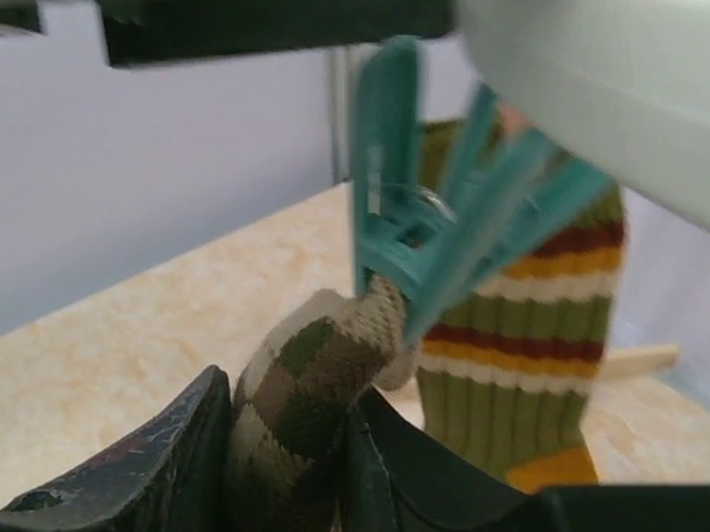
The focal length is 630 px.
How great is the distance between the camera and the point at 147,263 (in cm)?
76.3

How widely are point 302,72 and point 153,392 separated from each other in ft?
1.411

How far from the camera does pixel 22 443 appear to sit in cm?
52.9

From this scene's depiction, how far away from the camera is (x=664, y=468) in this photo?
1.696ft

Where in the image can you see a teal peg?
(424,245)

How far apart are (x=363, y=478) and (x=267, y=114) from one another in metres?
0.722

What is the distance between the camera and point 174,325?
2.113 feet

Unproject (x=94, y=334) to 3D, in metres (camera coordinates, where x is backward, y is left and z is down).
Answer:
(-0.634, 0.273, 0.071)

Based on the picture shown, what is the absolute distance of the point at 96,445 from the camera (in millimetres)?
528

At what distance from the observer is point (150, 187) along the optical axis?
717 millimetres

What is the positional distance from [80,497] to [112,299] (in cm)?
65.1

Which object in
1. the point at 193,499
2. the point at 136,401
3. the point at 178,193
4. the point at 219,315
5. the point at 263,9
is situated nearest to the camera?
the point at 193,499

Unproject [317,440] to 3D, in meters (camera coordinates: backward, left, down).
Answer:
(-0.118, 0.007, 0.033)

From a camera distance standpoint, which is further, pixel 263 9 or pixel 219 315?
pixel 219 315

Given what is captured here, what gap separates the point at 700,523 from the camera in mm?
35

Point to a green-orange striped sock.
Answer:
(518, 378)

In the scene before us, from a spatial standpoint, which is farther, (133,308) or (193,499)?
(133,308)

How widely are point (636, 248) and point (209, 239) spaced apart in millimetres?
492

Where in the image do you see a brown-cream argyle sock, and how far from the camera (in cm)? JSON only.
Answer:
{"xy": [324, 354], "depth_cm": 12.0}

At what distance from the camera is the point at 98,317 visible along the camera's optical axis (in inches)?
25.77
